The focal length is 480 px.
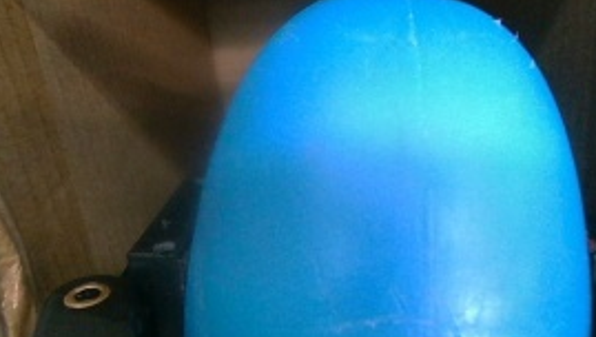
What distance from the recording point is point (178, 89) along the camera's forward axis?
0.585ft

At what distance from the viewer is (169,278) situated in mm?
74

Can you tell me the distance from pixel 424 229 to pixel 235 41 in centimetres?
17.5

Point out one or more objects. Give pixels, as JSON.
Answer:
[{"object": "blue bottle", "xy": [388, 147]}]

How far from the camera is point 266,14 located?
21.3 centimetres

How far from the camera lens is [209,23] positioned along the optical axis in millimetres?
214

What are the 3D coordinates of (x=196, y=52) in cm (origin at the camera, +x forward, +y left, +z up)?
(19.8, 4.1, 4.7)

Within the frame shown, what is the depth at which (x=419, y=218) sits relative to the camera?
0.197 ft

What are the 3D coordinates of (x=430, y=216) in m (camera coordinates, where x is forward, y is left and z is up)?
(0.060, -0.017, -0.006)

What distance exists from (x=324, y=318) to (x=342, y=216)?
0.013m

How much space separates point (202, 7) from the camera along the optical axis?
20.9 centimetres

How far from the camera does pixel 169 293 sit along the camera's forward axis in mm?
74

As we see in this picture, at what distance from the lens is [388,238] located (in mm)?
59
